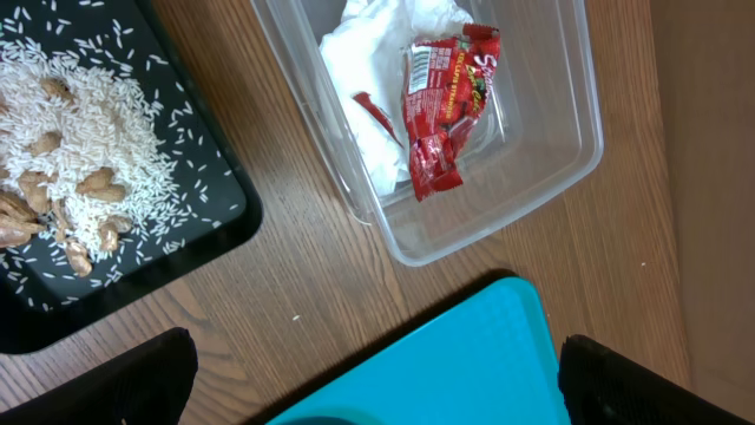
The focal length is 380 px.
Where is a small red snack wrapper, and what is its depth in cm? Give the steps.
Position in the image: (452, 64)
Edges: (439, 190), (455, 38)
Apparent size = √((455 − 439)² + (190 − 38)²) = 153 px
Real size ≈ 11.2 cm
Depth = focal length × real size / apparent size = 380 × 11.2 / 153 = 27.8 cm
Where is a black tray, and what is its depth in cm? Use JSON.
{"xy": [72, 302], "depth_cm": 27.4}
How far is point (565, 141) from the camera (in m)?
0.31
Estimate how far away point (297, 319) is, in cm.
34.2
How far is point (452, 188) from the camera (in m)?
0.33
